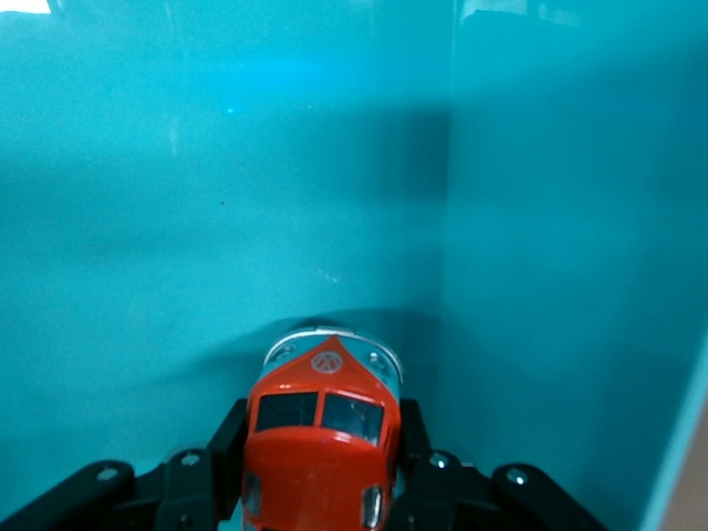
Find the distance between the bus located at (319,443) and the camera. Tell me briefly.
11.5 cm or so.

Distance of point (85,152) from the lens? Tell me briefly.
Estimated at 12.9 cm.

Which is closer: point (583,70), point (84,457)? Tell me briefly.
Closer: point (583,70)

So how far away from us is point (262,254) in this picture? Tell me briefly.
15.4 cm, roughly.

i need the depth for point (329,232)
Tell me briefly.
Approximately 15.6 cm.

